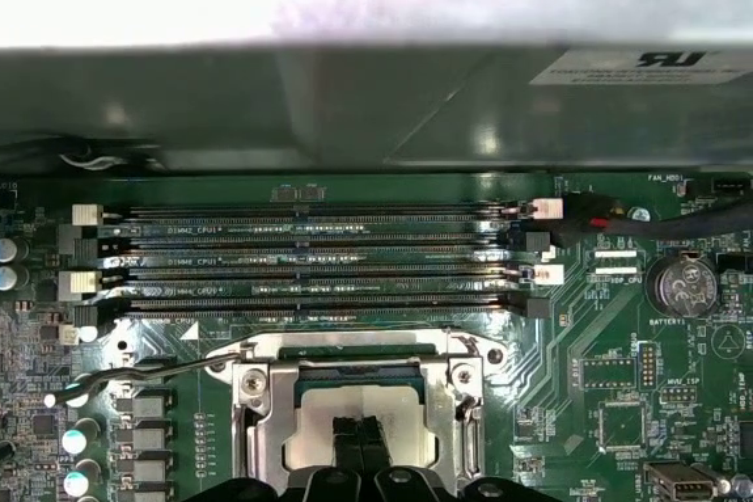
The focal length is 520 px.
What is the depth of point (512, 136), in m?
0.128
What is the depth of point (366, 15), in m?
0.029
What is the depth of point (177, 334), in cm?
17.3
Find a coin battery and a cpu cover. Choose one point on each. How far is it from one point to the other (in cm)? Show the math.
Coin battery: pixel (681, 285), depth: about 17.4 cm
Cpu cover: pixel (258, 426), depth: about 16.7 cm
Offset in the image plane: about 14.9 cm
Depth offset = 17.4 - 16.7 = 0.7 cm
Distance = sqrt(offset in the image plane^2 + depth offset^2) = sqrt(14.9^2 + 0.7^2) = 14.9 cm
